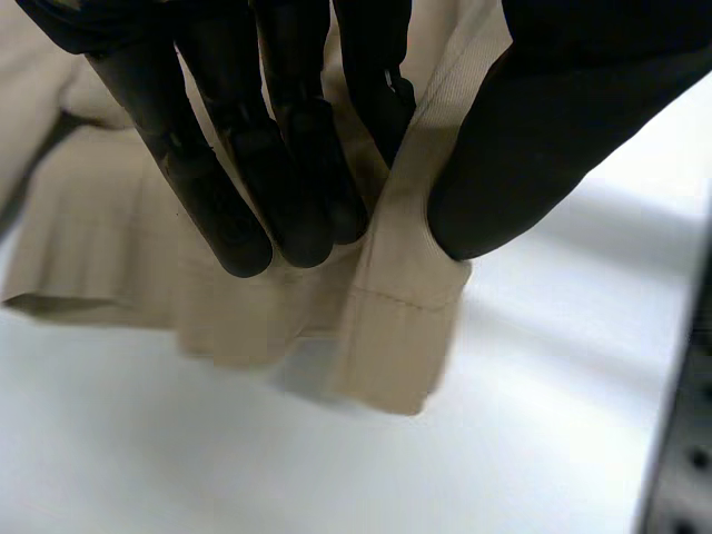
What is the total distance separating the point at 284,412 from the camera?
21.9 cm

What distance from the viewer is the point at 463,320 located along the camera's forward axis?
0.750ft

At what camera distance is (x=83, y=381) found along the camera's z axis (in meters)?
0.22

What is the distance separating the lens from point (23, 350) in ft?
0.74
